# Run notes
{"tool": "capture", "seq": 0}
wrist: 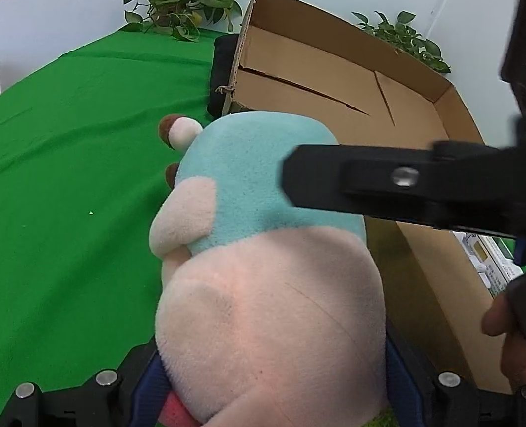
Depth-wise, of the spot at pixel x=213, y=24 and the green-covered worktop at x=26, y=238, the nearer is the green-covered worktop at x=26, y=238.
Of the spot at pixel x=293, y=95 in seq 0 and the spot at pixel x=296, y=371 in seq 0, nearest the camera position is the spot at pixel x=296, y=371 in seq 0.
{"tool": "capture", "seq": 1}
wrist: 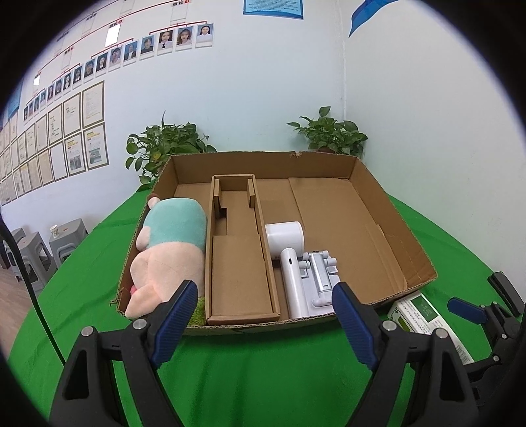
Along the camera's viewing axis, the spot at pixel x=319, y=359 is 205 millimetres out.
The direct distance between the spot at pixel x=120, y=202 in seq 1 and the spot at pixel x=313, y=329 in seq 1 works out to 1420 millimetres.
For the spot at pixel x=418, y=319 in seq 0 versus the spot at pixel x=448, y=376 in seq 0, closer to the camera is the spot at pixel x=448, y=376 in seq 0.
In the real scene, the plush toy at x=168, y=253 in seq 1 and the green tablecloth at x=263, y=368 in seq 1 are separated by 173 millimetres, point to point.
